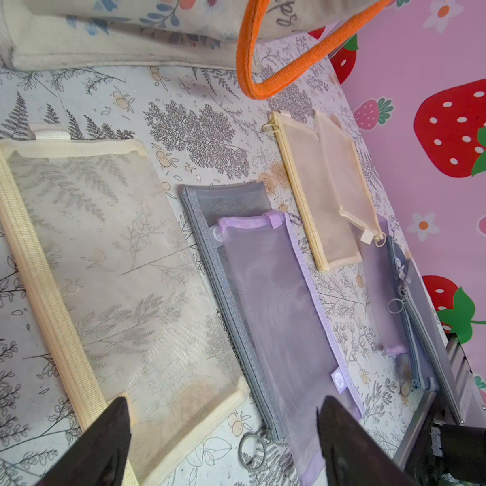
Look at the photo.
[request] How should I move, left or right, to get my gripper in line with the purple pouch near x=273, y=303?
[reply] right
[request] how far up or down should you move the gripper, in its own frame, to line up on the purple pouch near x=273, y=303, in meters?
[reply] down 0.085 m
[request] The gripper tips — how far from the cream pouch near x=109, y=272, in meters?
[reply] 0.138 m
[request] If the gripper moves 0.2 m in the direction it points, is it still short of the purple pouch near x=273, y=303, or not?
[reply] no
